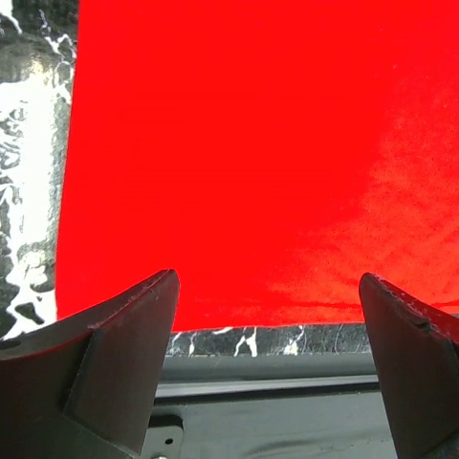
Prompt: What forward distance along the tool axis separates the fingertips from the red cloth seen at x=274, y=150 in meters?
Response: The red cloth seen at x=274, y=150: 0.097 meters.

